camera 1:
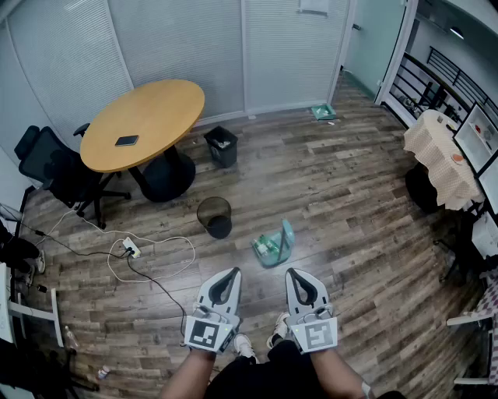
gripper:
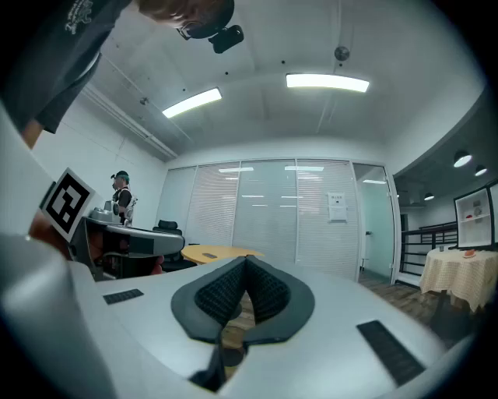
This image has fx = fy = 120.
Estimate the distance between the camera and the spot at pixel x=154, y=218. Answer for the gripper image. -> Roughly 2.52 meters
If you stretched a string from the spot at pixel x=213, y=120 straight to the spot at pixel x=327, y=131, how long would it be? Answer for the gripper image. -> Roughly 2.69 meters
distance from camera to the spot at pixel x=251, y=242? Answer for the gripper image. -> Roughly 1.85 meters
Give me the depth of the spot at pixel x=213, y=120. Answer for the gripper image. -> Roughly 2.58 meters
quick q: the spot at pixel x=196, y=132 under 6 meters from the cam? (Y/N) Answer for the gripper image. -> Y
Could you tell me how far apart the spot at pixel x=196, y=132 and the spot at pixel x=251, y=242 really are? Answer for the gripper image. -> Roughly 3.19 meters
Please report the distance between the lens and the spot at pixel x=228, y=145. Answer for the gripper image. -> Roughly 2.60 meters
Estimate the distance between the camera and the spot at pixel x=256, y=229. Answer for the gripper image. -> Roughly 1.90 meters
